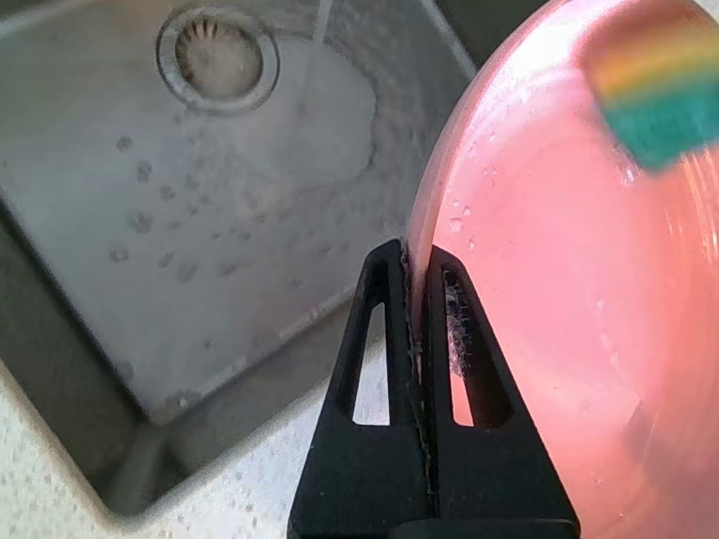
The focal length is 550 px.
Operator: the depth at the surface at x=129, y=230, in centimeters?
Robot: 47.7 cm from the camera.
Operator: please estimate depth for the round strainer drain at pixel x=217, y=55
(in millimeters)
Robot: About 525 mm from the camera.
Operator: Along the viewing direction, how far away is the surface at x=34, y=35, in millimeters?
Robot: It's about 473 mm away.
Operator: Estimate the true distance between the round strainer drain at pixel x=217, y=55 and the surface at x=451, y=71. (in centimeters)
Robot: Best guess: 25.6 cm.
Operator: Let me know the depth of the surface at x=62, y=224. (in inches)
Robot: Around 18.1 in.
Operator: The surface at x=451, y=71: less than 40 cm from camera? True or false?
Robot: False
